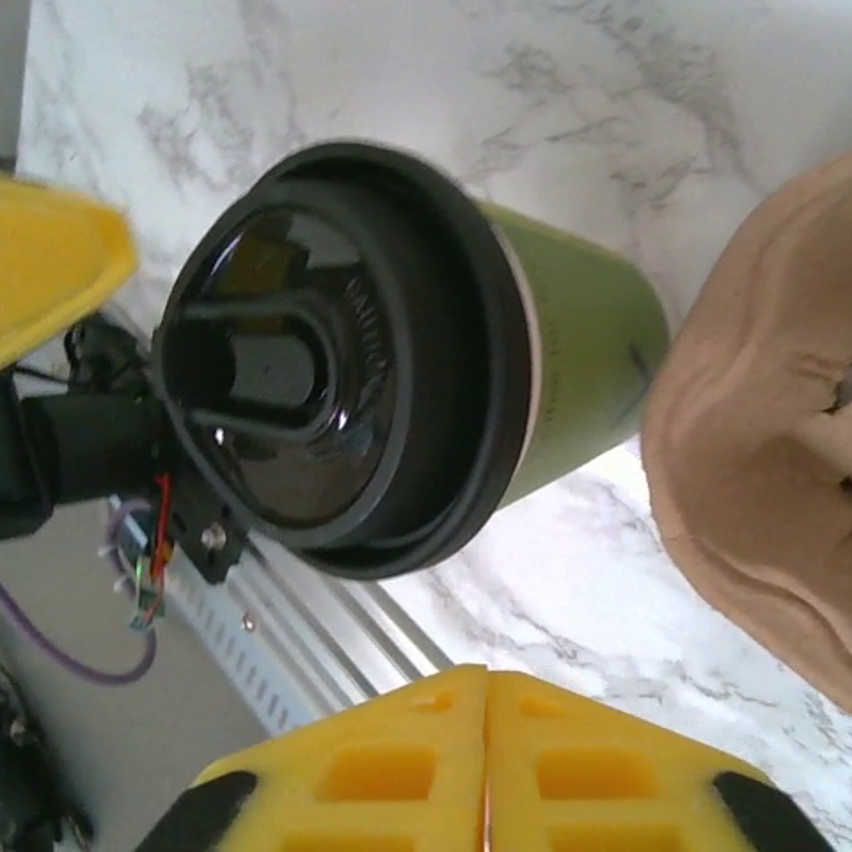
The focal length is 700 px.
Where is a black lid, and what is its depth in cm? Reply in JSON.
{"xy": [339, 373], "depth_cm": 12.3}
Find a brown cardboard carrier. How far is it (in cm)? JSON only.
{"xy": [849, 426], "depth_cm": 17.3}
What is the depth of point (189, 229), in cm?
37.2
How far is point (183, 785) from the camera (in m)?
0.458
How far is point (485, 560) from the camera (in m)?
0.272
